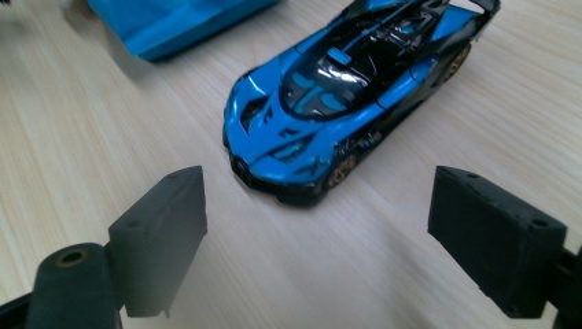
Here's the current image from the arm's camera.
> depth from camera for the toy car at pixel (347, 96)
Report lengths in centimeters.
13.2
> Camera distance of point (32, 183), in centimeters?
15.5
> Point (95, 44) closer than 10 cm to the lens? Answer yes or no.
No
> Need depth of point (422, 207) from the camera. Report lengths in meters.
0.130
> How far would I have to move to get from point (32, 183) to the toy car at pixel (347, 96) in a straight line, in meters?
0.167
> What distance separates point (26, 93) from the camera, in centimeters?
19.0
